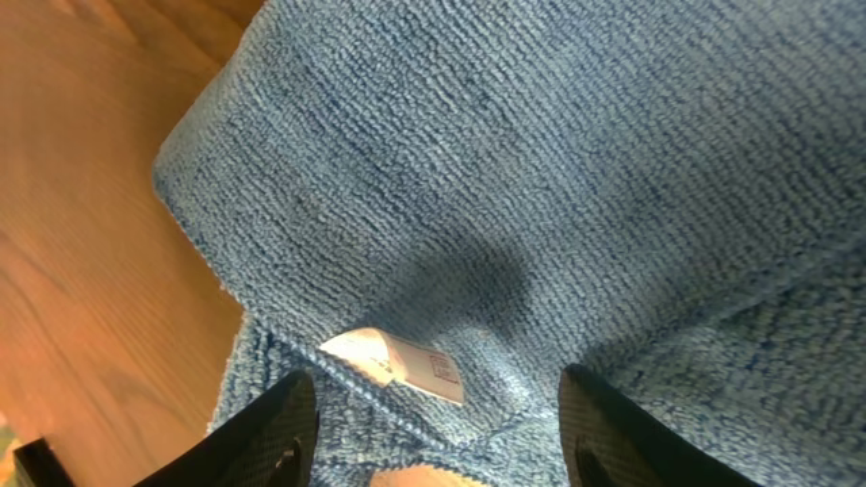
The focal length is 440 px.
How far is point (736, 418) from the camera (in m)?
0.092
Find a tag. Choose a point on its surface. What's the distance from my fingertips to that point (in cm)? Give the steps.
Where the fingertips would meet: at (428, 402), depth ≈ 9.5 cm
Tag: at (386, 357), depth ≈ 10.4 cm
Forward = object depth − fingertip depth = 10.4 − 9.5 = 0.9 cm
Right of the fingertips ≈ -1.0 cm
Down from the fingertips ≈ -0.7 cm
Total distance = √(forward² + right² + down²) = √(0.9² + (-1.0)² + (-0.7)²) = 1.5 cm
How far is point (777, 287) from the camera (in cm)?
8.3
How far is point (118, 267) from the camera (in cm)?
24.6
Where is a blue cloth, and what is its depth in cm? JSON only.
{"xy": [539, 183], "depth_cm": 10.1}
